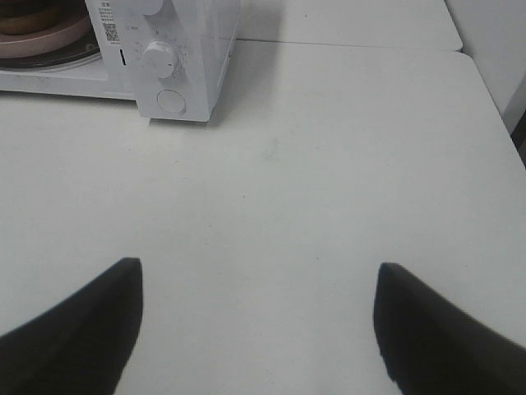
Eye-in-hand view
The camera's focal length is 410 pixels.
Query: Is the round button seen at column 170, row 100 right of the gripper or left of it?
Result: left
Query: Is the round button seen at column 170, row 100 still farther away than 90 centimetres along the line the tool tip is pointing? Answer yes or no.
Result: no
